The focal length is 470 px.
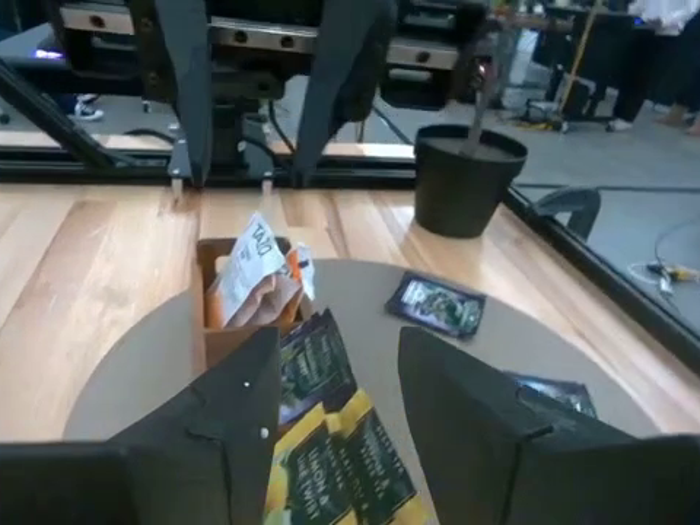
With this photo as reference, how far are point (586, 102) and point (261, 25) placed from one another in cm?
465.5

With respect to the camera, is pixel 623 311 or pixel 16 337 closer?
pixel 16 337

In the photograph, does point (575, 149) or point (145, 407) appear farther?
point (575, 149)

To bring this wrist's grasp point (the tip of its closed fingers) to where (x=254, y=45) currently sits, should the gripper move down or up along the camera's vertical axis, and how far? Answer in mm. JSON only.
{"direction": "up", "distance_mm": 111}

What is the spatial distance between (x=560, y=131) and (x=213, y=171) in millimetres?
4334

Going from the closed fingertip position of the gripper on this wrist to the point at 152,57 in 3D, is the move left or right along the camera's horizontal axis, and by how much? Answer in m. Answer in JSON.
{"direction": "left", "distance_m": 0.080}

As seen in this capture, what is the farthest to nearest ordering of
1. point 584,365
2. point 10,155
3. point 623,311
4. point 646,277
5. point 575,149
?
point 575,149 > point 646,277 > point 10,155 > point 623,311 > point 584,365

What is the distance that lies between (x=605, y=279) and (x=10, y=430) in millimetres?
507

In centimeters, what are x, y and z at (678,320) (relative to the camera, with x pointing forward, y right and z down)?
(42.7, 27.6, 4.9)

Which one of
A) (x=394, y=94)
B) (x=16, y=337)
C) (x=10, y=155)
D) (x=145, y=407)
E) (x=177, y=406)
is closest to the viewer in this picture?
(x=177, y=406)

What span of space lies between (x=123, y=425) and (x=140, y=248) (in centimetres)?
20.7

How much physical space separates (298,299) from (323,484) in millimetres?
128

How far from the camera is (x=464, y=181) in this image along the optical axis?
49.2cm

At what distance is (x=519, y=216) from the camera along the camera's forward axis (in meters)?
0.607

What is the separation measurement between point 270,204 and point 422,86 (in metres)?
0.351

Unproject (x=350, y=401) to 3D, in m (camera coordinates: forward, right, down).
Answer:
(0.226, 0.000, 0.066)

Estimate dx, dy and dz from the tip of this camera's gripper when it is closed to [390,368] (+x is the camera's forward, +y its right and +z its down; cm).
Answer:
(23.9, 2.9, 5.8)

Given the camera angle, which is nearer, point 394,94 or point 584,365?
point 394,94

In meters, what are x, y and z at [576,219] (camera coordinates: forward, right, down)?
(0.603, 0.273, -0.052)

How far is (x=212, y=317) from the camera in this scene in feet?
0.990

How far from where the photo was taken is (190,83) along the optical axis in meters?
0.166

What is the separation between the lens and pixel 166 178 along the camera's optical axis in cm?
55.4

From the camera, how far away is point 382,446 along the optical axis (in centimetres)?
20.6

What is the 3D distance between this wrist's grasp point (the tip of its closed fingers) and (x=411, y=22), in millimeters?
149

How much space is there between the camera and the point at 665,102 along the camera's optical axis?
14.106ft

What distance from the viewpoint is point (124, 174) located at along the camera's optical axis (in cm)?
53.8

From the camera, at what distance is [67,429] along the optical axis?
0.262 metres
